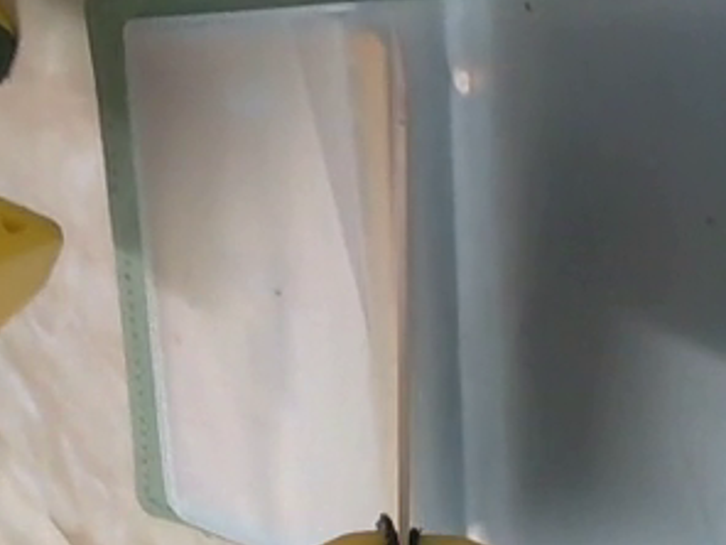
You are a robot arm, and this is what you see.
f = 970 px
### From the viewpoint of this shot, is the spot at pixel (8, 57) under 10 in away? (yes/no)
yes

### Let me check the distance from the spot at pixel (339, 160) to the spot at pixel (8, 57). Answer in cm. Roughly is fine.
Around 10 cm, point to point.

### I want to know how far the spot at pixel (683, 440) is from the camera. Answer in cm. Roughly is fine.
Around 13 cm.

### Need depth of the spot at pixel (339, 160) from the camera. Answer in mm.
The spot at pixel (339, 160) sits about 158 mm away.

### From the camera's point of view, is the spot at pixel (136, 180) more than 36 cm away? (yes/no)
no

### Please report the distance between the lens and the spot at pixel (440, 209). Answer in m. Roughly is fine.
About 0.15 m.

